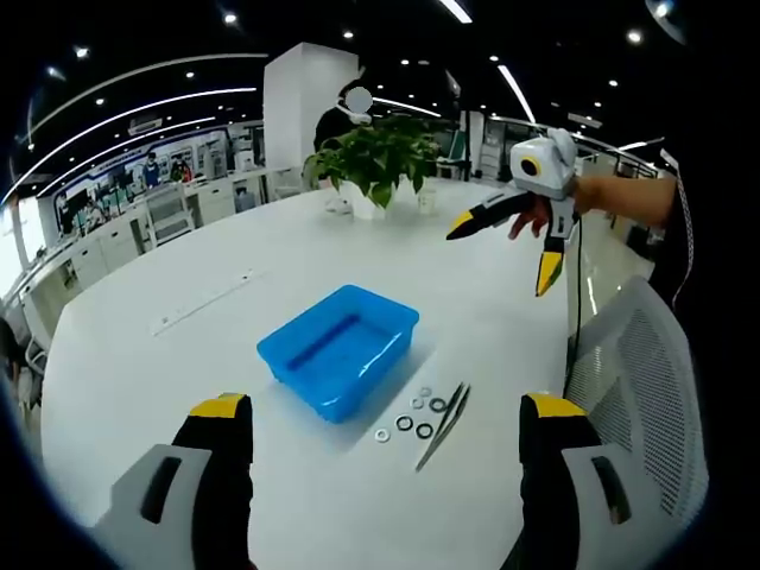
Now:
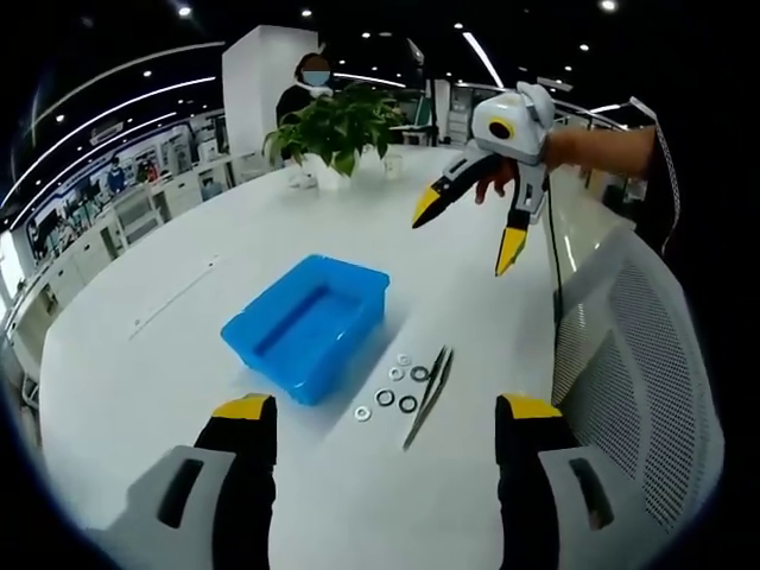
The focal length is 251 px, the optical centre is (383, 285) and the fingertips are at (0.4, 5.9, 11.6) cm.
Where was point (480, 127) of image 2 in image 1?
[515, 166]
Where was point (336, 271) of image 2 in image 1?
[369, 302]
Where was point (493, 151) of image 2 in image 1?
[527, 190]
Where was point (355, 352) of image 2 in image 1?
[381, 379]
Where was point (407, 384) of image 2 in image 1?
[426, 413]
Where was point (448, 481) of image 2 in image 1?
[455, 502]
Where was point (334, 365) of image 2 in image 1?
[360, 389]
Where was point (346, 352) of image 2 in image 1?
[372, 378]
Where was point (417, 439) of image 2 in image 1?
[430, 461]
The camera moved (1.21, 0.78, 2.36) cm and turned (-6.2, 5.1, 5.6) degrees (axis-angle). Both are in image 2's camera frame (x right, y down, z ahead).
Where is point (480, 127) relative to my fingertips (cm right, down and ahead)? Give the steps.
In image 1: (515, 166)
Lens distortion: too large to triangulate
Estimated depth ~ 20.3 cm
Right of the camera ~ 9.7 cm
Down from the camera ~ -15.9 cm
From the fingertips = (right, down, depth) - fingertips = (9.7, -15.9, 20.3) - (0.4, 5.9, 11.6) = (9.3, -21.8, 8.7) cm
Would closing now pinch that exact spot? no
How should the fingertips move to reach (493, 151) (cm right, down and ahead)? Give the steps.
In image 1: (527, 190)
Lens distortion: too large to triangulate
Estimated depth ~ 22.9 cm
Right of the camera ~ 12.1 cm
Down from the camera ~ -14.8 cm
From the fingertips = (right, down, depth) - fingertips = (12.1, -14.8, 22.9) - (0.4, 5.9, 11.6) = (11.7, -20.7, 11.3) cm
Would closing now pinch that exact spot? no
